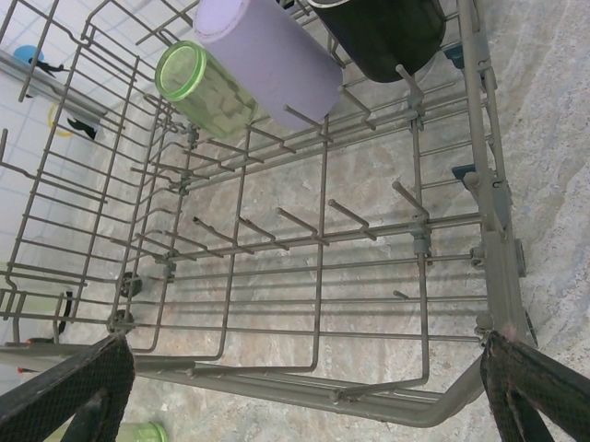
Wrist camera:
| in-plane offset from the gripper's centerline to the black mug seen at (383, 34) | 5.9 centimeters to the right and 8.2 centimeters up |
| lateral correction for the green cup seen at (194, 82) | left |
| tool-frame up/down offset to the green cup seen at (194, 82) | 4.1 centimeters up |
